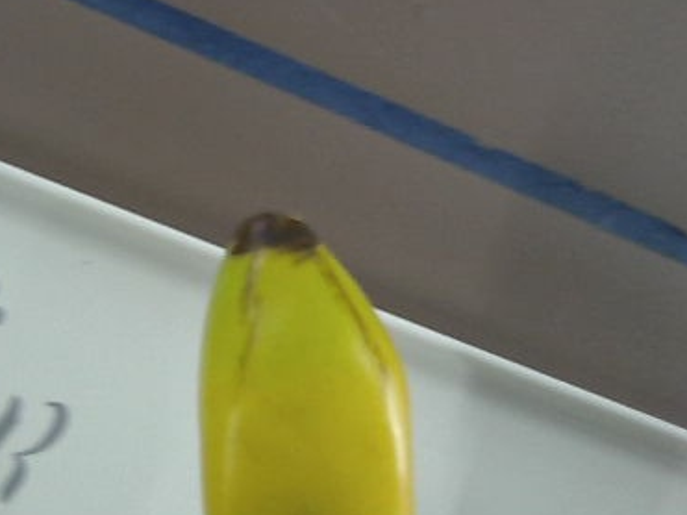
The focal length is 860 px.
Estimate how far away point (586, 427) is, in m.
0.240
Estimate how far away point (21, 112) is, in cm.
23.4
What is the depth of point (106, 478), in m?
0.229
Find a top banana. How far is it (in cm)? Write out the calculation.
Position in the image: (306, 417)
Opposite edges: (202, 427), (408, 418)
Size in pixels = sqrt((408 - 202)^2 + (427 - 418)^2) = 206 px
Physical size ≈ 3.3 cm
Depth = focal length * physical size / size in pixels = 860 * 3.3 / 206 = 13.8 cm
